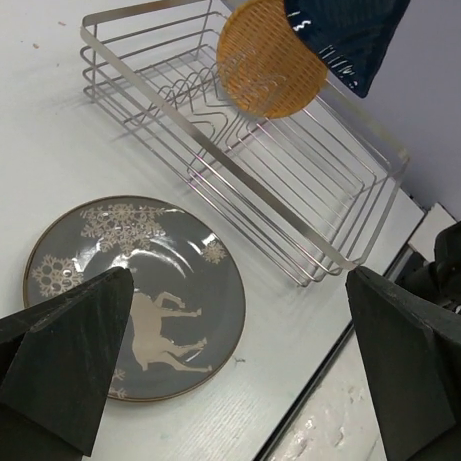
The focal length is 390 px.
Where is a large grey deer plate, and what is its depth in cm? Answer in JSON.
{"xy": [184, 330], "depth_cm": 38.7}
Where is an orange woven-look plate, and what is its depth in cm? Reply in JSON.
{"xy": [273, 76], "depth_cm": 61.0}
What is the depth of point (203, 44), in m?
0.700
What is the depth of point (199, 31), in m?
0.680
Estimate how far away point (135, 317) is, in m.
0.372
